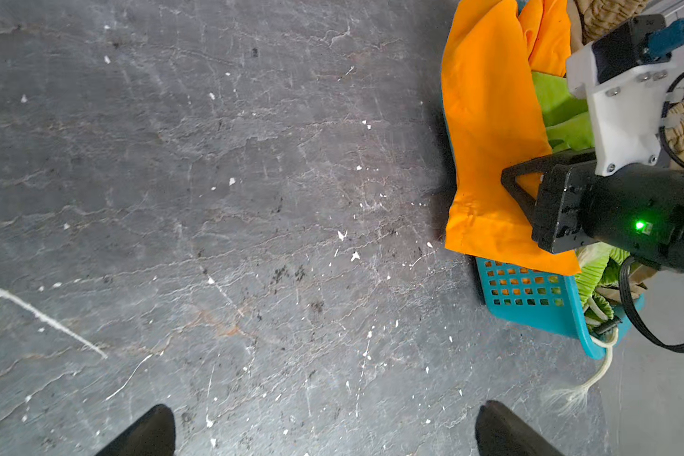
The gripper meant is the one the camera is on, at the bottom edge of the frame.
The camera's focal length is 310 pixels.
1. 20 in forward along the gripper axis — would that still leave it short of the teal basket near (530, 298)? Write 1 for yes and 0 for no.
0
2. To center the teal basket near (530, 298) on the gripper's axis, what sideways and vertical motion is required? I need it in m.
0.228 m to the right, 0.111 m down
